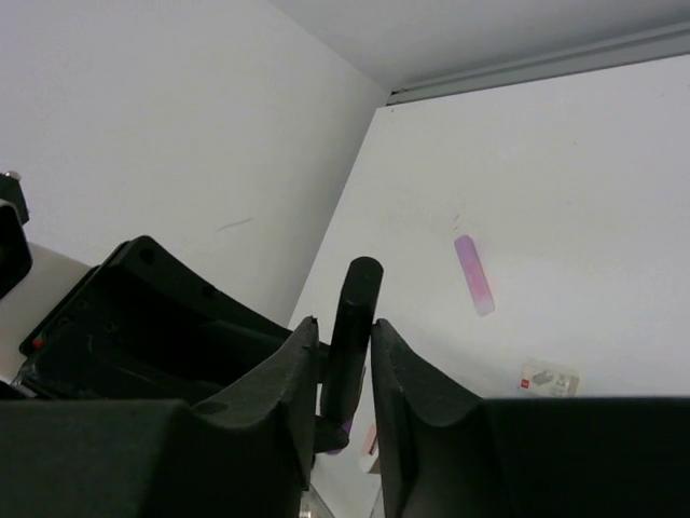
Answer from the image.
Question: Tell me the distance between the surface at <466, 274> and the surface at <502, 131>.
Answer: Roughly 222 millimeters in a straight line.

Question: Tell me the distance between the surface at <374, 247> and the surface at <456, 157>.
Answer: Roughly 209 millimeters in a straight line.

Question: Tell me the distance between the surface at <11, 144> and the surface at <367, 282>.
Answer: Roughly 811 millimeters in a straight line.

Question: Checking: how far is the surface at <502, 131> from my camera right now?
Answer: Depth: 616 millimeters.

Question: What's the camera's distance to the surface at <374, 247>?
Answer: About 764 millimeters.

